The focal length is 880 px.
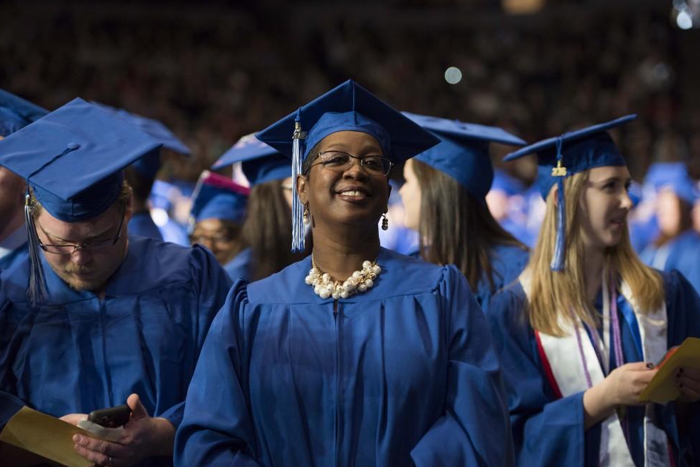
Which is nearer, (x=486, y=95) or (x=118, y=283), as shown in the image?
(x=118, y=283)

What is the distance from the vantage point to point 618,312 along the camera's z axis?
290 centimetres

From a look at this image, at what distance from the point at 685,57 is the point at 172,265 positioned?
1250 cm

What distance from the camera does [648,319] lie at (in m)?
2.84

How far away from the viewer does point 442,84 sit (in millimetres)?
13705

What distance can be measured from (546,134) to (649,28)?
103 inches

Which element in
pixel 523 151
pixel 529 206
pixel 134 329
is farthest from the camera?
pixel 529 206

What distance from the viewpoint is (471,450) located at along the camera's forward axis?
2060 millimetres

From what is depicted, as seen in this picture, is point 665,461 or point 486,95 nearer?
point 665,461

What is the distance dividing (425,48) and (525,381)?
12.1 m

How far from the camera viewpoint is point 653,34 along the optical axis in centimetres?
1351

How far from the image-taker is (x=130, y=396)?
237 centimetres

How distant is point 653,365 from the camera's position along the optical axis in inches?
104

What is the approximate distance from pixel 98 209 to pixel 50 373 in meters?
0.50

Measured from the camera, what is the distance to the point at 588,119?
1278 centimetres

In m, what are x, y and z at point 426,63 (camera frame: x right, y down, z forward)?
(1.21, -2.71, 14.10)

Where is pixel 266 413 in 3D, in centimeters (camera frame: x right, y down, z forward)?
(-20, 44, 216)

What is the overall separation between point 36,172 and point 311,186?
79 centimetres

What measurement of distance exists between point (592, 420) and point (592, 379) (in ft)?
0.46

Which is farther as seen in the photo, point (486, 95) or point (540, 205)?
point (486, 95)

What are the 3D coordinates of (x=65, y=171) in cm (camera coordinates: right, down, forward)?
(-79, -17, 246)

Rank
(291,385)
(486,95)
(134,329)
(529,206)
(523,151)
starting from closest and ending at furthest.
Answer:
(291,385) → (134,329) → (523,151) → (529,206) → (486,95)

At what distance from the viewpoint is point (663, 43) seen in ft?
44.0
